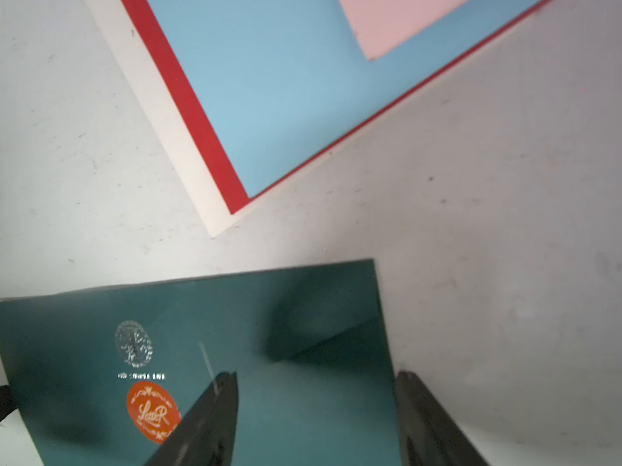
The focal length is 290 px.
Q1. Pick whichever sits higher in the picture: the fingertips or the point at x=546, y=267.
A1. The point at x=546, y=267 is higher in the picture.

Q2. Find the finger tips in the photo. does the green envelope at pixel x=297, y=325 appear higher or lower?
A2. In the photo, the green envelope at pixel x=297, y=325 appears higher than the finger tips.

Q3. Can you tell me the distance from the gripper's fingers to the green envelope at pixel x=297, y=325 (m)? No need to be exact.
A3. The green envelope at pixel x=297, y=325 is 0.02 metres away.

